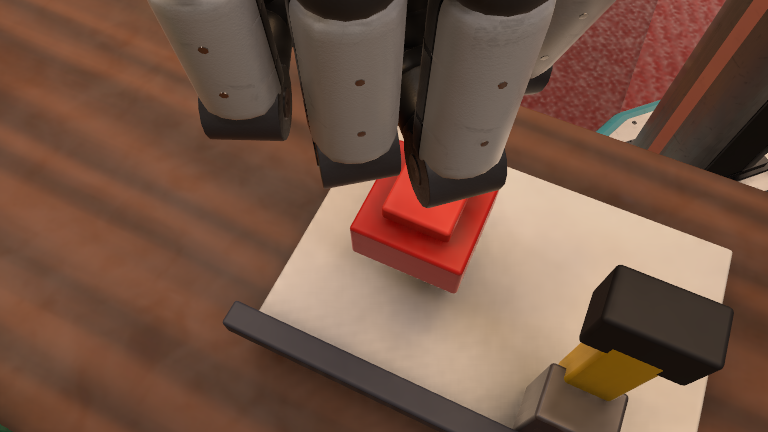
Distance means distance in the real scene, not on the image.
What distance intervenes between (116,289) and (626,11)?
1.575 metres

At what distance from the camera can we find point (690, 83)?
827mm

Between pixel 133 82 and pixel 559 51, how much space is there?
0.374 m

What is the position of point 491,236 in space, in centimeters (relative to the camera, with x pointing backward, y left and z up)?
(-34.9, -6.5, -1.2)

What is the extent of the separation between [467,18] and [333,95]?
3.2cm

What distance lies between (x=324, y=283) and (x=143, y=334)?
114 millimetres

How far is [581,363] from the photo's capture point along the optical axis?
0.234m

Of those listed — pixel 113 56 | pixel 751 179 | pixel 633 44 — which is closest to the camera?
pixel 113 56

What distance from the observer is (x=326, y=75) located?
0.115m

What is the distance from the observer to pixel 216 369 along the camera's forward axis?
1.094ft

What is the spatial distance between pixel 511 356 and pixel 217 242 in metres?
0.196

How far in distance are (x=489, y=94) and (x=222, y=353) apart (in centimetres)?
26.8

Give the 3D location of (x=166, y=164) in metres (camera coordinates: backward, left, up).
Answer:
(-0.399, 0.151, 0.036)

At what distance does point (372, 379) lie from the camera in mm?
295

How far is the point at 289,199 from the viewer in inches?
15.21

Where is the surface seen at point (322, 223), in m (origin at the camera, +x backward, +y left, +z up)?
(-0.353, 0.038, -0.005)

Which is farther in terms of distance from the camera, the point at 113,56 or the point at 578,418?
the point at 113,56

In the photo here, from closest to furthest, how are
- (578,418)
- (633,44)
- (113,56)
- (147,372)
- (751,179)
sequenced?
(578,418) < (147,372) < (113,56) < (751,179) < (633,44)

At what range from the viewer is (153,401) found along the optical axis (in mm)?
325

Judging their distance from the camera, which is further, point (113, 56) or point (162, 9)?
point (113, 56)

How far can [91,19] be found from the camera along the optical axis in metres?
0.465

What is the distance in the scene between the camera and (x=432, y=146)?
144mm

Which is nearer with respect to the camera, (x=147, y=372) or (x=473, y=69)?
(x=473, y=69)
